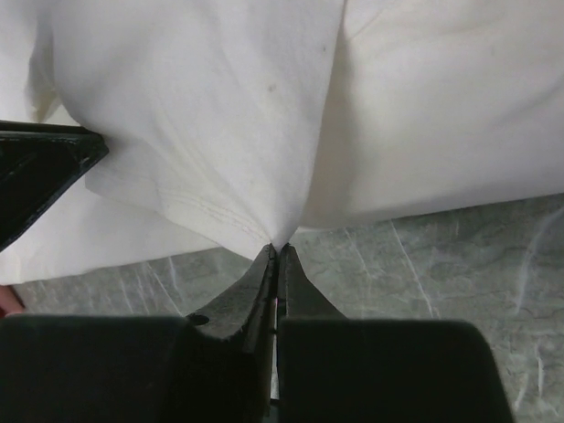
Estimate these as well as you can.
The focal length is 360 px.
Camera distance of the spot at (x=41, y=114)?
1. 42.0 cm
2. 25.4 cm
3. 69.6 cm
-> 2
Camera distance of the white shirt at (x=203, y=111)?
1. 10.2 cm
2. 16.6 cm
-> 2
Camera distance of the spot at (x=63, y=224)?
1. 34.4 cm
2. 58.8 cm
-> 1
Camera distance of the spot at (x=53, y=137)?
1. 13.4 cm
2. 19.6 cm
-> 2
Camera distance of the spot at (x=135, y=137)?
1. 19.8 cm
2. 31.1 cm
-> 1
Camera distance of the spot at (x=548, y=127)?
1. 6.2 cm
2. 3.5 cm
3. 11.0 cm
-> 3
